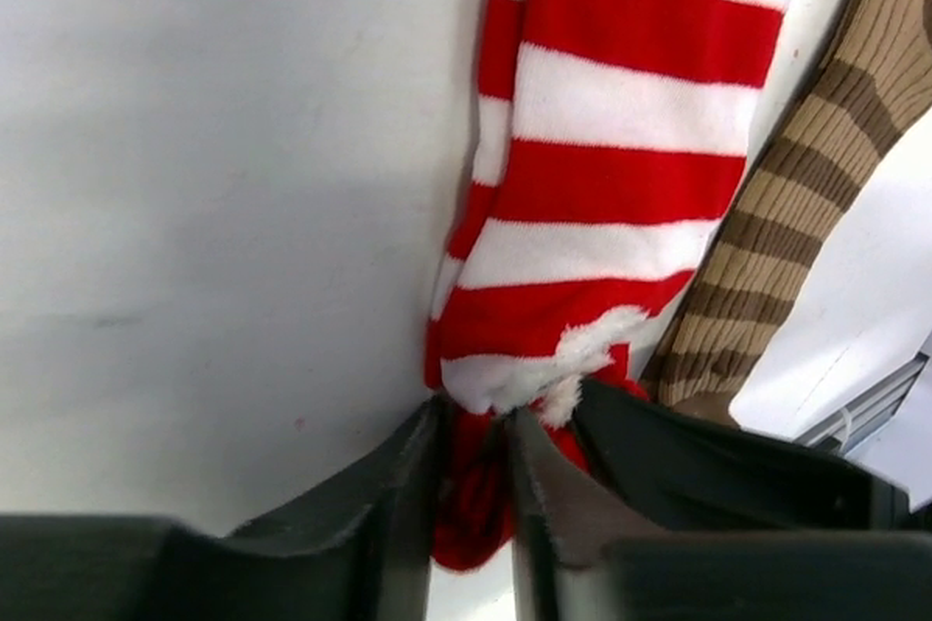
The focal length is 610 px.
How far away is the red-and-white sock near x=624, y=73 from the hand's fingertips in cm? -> 8.2 cm
